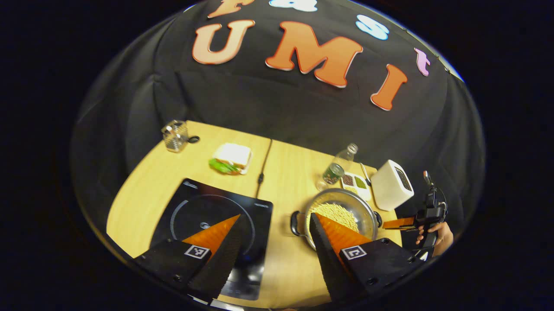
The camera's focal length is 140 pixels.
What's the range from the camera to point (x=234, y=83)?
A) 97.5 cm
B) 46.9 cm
B)

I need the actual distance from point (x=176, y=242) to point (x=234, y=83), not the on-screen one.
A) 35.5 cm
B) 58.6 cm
B)

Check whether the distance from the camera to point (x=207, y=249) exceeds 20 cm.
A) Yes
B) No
B)

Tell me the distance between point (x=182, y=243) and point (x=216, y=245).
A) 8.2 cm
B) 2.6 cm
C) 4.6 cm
B)

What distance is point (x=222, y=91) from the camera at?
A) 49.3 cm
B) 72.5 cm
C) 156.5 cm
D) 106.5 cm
A)

